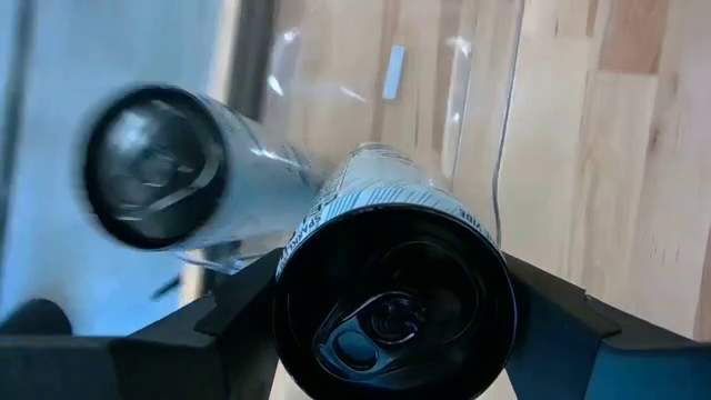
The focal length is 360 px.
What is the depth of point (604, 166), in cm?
23.9
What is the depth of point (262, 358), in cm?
7.9
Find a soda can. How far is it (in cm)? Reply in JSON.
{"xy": [390, 283], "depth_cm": 7.7}
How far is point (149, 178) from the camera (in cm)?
11.2
